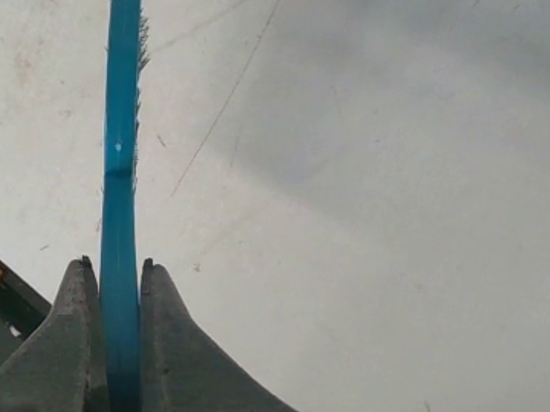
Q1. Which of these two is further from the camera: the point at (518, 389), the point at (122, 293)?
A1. The point at (518, 389).

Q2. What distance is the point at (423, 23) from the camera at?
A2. 271 mm.

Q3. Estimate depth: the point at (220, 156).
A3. 306 mm.

